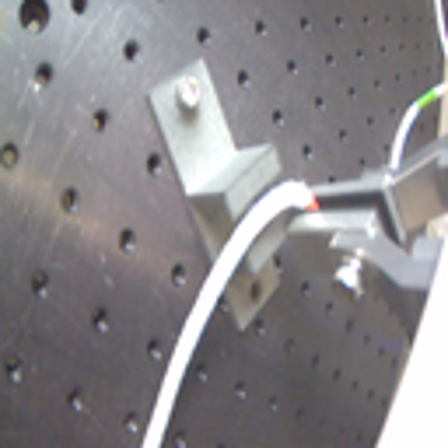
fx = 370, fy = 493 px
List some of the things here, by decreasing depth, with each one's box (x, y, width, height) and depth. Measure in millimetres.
- silver screw: [175, 77, 25, 35]; 141 mm
- silver metal bracket: [150, 60, 140, 269]; 137 mm

